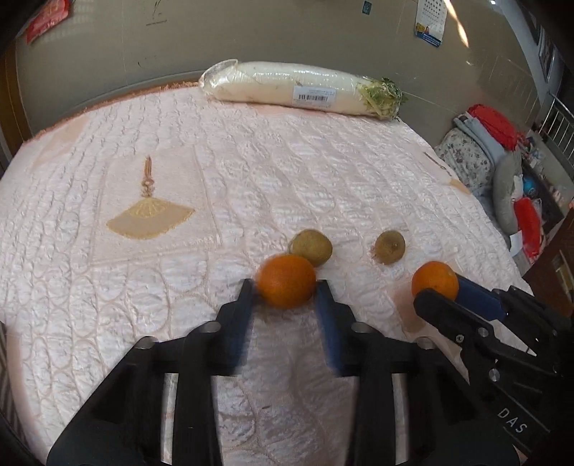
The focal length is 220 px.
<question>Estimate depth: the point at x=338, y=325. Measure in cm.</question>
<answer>8.1cm.</answer>
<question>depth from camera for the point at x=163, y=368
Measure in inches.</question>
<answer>2.5in.</answer>
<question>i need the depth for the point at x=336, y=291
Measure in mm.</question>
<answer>138mm.</answer>
